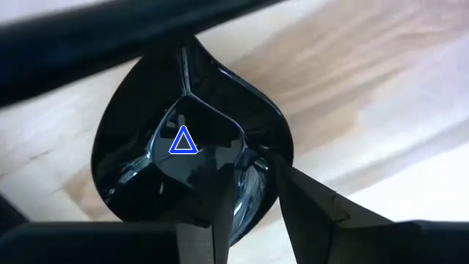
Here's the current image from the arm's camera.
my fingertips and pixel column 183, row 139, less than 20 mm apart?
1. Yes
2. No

2.

